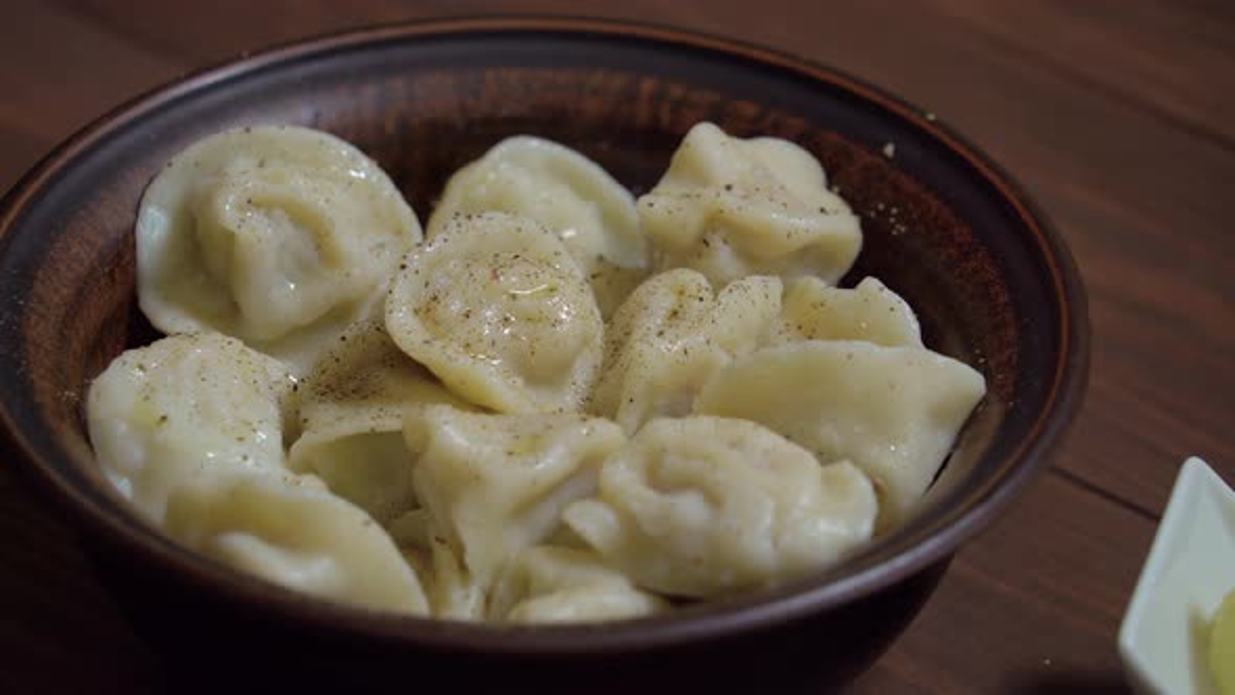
> Distance of the dumpling seen at (723,509) from camera < 33 in? (Y/N)
Y
> If you stretched a string from the dumpling seen at (723,509) straight to the point at (358,382), how long would it be, in inches? Digits only.
3.4
> Check whether the distance from the camera to the point at (323,273) exceeds 27 in. (Y/N)
N
